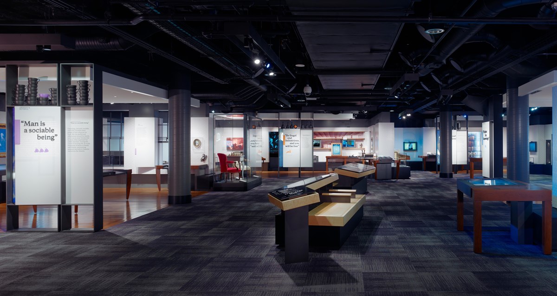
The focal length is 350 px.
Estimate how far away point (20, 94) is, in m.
6.043
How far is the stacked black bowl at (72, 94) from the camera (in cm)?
600.4
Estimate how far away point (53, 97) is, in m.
6.102
